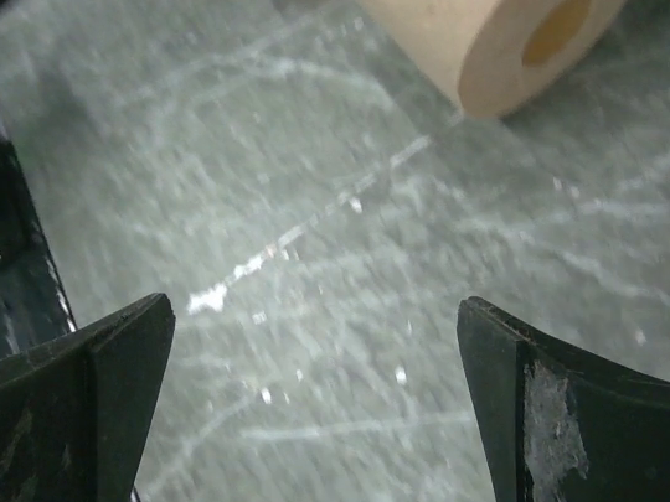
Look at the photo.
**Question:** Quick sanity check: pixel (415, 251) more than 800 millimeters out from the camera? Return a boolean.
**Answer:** False

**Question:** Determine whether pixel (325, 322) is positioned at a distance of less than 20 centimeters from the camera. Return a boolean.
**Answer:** False

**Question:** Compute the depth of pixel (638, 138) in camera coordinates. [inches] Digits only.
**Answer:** 10.4

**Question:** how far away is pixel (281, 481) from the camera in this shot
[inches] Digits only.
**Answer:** 12.5

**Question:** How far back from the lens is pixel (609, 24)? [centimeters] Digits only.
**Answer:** 25.9

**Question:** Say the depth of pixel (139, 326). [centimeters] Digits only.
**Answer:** 12.0

